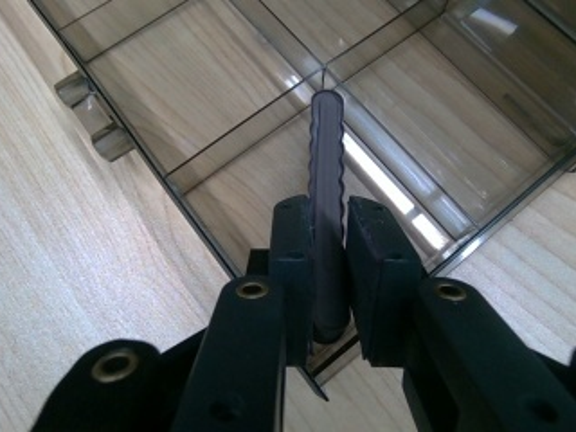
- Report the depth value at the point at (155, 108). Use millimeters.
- 151 millimeters
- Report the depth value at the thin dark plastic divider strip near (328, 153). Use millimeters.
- 107 millimeters
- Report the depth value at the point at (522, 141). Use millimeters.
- 145 millimeters
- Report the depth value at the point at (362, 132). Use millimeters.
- 146 millimeters
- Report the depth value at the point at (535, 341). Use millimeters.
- 124 millimeters
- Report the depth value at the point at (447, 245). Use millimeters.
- 133 millimeters
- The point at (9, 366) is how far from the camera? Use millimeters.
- 124 millimeters
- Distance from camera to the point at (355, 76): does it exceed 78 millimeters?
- yes
